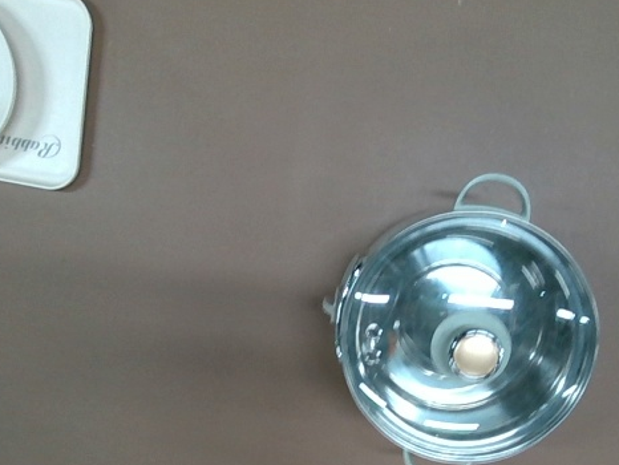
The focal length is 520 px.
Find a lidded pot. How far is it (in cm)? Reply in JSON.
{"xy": [470, 338], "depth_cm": 42.4}
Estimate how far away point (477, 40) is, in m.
0.566
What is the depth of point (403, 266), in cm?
53.3
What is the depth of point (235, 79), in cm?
58.4
